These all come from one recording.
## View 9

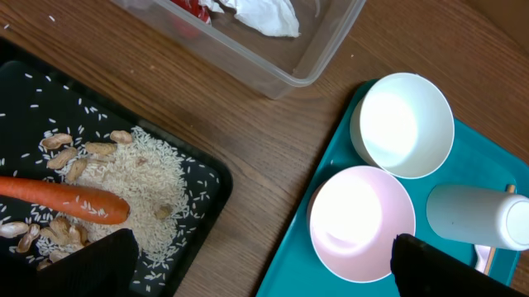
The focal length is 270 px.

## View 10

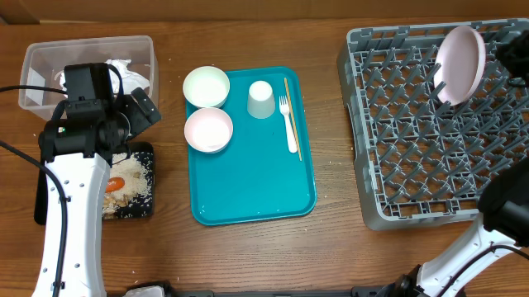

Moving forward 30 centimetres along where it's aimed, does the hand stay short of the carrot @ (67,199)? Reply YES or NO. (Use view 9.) NO.
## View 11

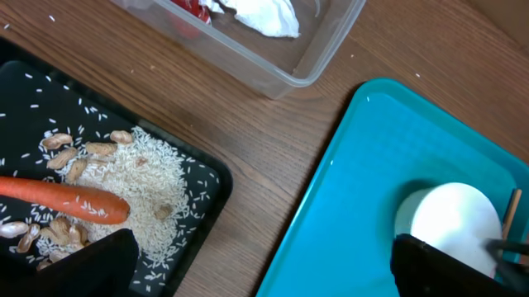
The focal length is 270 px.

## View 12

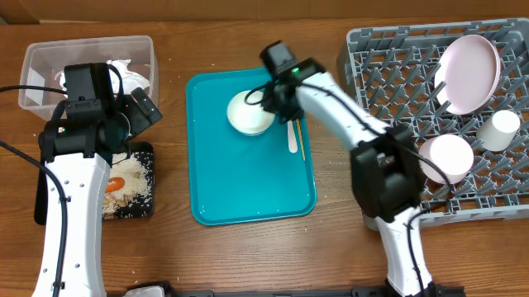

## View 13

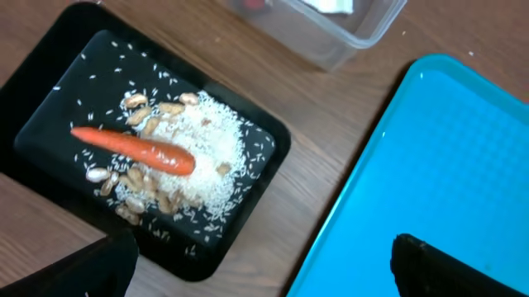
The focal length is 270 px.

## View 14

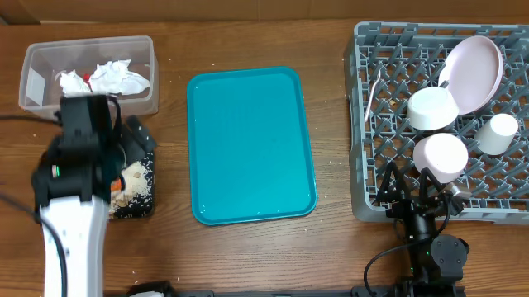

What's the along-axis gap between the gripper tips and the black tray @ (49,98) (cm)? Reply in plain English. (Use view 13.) 22.0 centimetres or so.
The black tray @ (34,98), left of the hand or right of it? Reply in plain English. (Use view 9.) It's left for the black tray @ (34,98).
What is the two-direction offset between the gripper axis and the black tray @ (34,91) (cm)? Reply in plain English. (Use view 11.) Approximately 23.5 centimetres to the left and 0.7 centimetres up.
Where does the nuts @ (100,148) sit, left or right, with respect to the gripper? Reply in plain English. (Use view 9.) Looks like left.
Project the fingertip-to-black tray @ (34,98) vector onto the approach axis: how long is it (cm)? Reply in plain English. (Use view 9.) Around 19.3 centimetres forward.
